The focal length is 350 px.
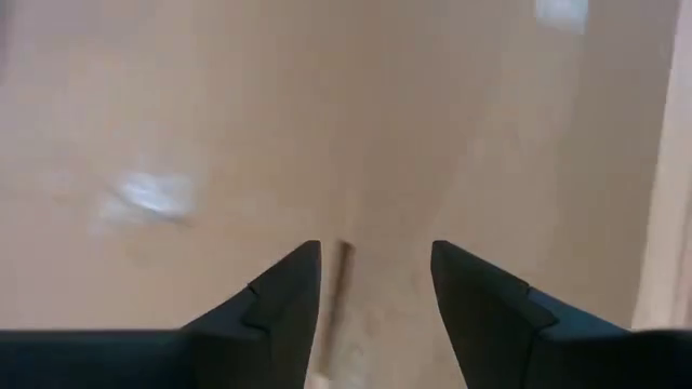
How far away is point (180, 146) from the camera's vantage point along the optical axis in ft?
0.719

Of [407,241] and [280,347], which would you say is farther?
[407,241]

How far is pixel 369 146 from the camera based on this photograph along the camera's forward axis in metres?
0.241

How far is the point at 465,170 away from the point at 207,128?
182 mm

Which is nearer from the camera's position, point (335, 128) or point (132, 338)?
point (132, 338)

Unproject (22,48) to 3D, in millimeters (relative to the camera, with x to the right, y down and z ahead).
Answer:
(-211, -97, 225)

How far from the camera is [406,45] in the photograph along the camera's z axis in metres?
0.249

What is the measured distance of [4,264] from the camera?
0.217 meters

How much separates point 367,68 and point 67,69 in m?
0.195

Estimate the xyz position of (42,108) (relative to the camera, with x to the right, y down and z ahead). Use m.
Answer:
(-0.197, -0.057, 0.222)

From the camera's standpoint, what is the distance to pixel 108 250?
21.6 centimetres

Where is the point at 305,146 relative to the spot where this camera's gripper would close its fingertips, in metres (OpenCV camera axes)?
(-0.038, -0.052, 0.117)

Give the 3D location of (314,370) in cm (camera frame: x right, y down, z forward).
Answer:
(-2.2, 11.0, 22.2)

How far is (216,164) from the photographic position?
0.220 meters

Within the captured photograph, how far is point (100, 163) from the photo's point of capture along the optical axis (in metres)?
0.219

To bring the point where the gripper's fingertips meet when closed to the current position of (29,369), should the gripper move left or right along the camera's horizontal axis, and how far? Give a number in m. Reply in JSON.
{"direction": "left", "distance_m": 0.043}

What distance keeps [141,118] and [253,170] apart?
79 mm

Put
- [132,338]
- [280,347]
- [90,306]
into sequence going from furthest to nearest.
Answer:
1. [90,306]
2. [280,347]
3. [132,338]

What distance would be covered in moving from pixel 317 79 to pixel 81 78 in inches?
5.96

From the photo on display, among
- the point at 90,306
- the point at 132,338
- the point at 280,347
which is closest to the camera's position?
the point at 132,338

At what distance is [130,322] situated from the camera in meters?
0.213

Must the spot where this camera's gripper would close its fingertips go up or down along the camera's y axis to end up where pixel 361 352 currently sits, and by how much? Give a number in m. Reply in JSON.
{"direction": "down", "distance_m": 0.082}

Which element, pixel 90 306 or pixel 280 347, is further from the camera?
pixel 90 306

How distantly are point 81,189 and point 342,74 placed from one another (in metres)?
0.182

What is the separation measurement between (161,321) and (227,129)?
12.6cm

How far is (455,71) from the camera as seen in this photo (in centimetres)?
25.8

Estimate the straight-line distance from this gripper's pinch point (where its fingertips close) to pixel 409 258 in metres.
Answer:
0.139
